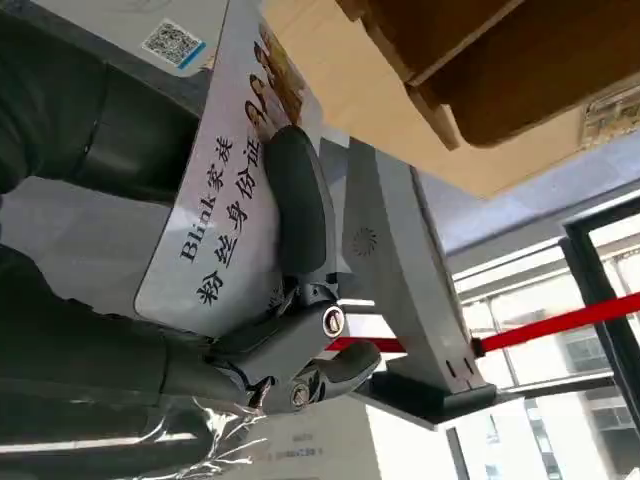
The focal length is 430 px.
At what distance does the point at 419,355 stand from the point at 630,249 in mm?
2586

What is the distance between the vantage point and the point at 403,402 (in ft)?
3.40

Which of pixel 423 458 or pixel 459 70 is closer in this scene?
pixel 459 70

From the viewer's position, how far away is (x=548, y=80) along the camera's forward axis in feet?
0.46

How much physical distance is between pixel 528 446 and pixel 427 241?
7.637 feet

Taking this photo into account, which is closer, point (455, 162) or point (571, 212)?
point (455, 162)

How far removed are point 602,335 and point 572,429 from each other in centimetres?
65.0

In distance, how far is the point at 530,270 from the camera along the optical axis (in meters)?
3.37

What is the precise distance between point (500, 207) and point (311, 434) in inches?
74.30

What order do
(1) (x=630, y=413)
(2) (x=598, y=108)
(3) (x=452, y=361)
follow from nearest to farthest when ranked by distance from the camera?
(2) (x=598, y=108) → (3) (x=452, y=361) → (1) (x=630, y=413)

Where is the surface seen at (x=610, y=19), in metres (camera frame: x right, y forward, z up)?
(0.087, 0.132, 0.066)

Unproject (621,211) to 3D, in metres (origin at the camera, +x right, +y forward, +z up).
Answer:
(1.993, 2.925, 0.189)

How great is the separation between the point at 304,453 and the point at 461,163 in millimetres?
2780

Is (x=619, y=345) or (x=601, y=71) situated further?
(x=619, y=345)

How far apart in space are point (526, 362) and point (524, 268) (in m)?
0.71

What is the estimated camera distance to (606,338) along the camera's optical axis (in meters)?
2.70

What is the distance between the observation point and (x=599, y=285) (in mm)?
2908

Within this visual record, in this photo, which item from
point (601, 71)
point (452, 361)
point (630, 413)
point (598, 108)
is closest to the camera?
point (601, 71)

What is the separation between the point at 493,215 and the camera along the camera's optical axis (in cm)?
280.2

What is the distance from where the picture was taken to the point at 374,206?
51.31 inches

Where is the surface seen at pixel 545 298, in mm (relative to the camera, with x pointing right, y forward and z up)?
(1665, 3253, -434)

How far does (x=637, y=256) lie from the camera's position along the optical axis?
2.92 metres

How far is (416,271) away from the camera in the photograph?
1249 millimetres
